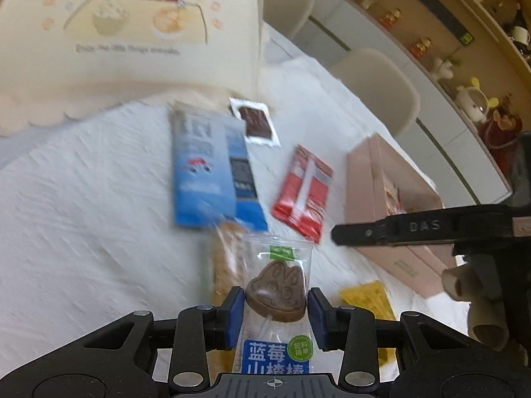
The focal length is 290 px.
the depth move for the brown snack near [276, 293] to reach the box near [418, 266], relative to the camera, is farther
Horizontal move in the image needed to bring the box near [418, 266] to the brown snack near [276, 293]: left.
